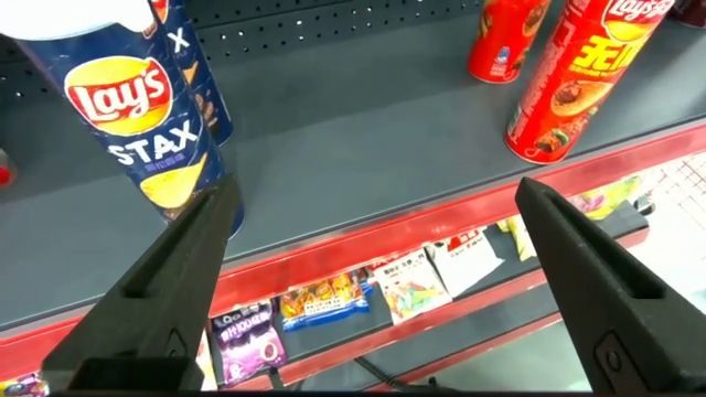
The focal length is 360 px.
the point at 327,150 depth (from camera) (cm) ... 39
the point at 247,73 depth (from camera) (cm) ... 47
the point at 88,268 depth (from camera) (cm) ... 31
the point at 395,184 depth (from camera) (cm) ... 36
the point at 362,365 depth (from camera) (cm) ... 101
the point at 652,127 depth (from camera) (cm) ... 41
